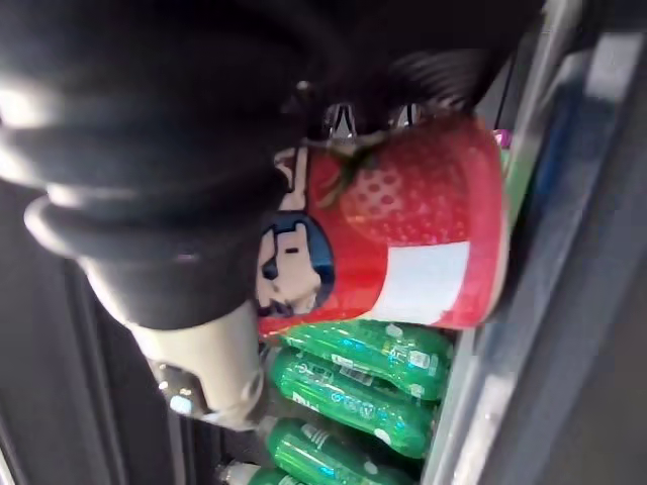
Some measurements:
I want to know how far the red tub near (413, 221) is from point (546, 190). Use m. A rough figure will do.
0.03 m.

So how far away from us is point (408, 178) in this picture?
A. 0.13 m
B. 0.22 m
C. 0.08 m
C

Report the depth value at the red tub near (413, 221).
A. 0.04 m
B. 0.11 m
C. 0.05 m
D. 0.08 m
D

Now find how far point (302, 148) is from point (548, 190).
A. 0.06 m
B. 0.12 m
A

What depth would a depth sensor at the camera report for point (319, 227)?
A. 0.08 m
B. 0.02 m
C. 0.04 m
A

Which is at less depth: point (632, 185) or point (546, 190)?
A. point (632, 185)
B. point (546, 190)
A

